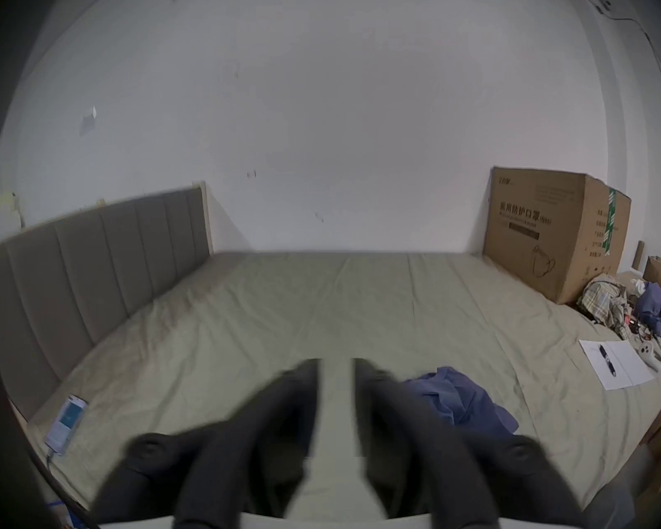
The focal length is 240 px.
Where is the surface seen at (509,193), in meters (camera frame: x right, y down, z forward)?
(0.868, -0.338, 0.886)

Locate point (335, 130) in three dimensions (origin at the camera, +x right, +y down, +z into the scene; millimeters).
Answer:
(20, -617, 972)

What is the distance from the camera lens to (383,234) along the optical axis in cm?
114.4

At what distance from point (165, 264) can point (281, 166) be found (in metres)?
0.670

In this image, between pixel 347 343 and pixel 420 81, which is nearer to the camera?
pixel 347 343

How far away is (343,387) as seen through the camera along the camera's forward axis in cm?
39.6

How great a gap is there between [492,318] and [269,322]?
629 millimetres

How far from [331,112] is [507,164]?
3.213 ft

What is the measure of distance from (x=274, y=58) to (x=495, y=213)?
4.518 ft

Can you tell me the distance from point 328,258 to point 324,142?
1.770 ft

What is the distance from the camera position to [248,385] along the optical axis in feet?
1.273

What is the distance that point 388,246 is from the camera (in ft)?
3.823

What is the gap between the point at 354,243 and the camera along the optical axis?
116.3 centimetres

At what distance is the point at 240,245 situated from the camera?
117.7 cm

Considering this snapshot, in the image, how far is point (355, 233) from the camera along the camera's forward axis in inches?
45.09

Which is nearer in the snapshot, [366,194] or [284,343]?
[284,343]

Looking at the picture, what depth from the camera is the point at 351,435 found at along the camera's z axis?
302mm

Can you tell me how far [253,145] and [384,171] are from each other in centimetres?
64.4

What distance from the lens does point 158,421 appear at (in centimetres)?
27.4

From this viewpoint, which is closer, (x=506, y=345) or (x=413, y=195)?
(x=506, y=345)

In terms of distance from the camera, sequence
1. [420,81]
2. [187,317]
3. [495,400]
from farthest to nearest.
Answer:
[420,81]
[187,317]
[495,400]

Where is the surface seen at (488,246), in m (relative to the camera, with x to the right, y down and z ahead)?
(0.869, -0.097, 1.103)

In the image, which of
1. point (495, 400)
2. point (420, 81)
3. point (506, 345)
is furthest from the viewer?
point (420, 81)
